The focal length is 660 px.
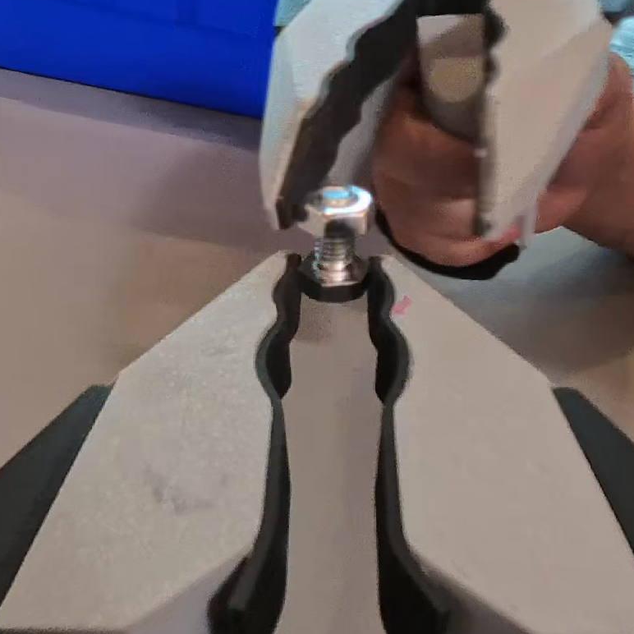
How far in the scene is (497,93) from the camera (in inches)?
4.90

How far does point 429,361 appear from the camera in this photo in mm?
100

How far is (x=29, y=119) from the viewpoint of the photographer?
373mm

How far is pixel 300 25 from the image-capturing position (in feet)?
0.542

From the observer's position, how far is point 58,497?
0.079 metres

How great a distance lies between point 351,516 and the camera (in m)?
0.219

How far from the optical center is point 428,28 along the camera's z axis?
0.665 feet

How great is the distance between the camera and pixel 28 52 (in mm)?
400

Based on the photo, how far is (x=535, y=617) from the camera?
0.064 metres
